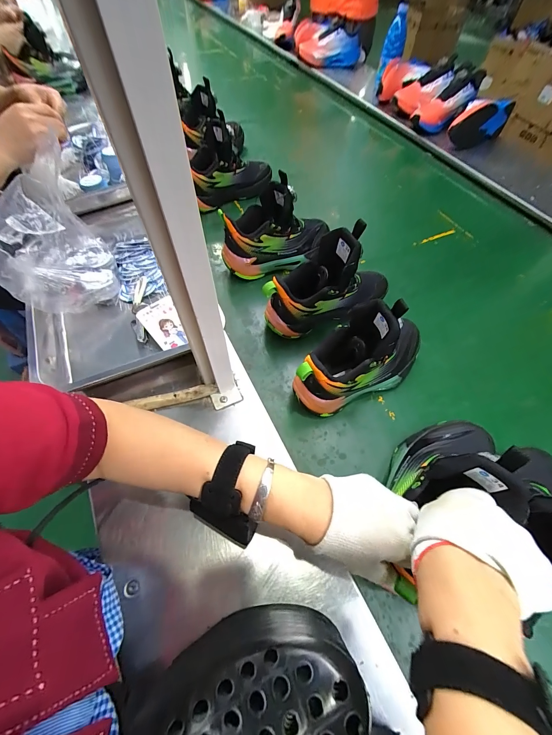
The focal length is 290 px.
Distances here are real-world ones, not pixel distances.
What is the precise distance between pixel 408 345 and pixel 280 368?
206mm

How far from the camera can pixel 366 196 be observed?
1015mm

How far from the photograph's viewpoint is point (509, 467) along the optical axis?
0.256m

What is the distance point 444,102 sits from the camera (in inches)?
32.59

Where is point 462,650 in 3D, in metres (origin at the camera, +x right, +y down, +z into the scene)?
(0.099, 0.151, 0.157)

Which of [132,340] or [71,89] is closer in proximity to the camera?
[132,340]

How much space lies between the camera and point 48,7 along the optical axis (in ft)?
3.864

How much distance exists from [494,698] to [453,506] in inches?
5.21

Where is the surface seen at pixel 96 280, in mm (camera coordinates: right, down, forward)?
(-290, -140, 476)

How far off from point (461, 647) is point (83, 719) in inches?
9.81

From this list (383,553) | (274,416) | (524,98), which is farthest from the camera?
(524,98)

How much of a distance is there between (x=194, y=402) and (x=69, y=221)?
37.0 centimetres

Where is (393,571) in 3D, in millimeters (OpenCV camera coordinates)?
(106, 183, 264)

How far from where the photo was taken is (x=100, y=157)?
683mm

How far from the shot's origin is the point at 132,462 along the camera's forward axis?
0.263 meters

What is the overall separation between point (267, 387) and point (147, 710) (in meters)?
0.363

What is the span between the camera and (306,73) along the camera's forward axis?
45.80 inches

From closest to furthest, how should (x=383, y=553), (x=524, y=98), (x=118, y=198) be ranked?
(x=383, y=553) < (x=118, y=198) < (x=524, y=98)

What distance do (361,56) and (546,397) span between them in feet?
4.578

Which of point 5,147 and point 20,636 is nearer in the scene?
point 20,636

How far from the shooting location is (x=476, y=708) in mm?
138

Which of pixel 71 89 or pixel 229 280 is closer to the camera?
pixel 229 280

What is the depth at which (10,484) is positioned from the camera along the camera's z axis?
0.676 feet
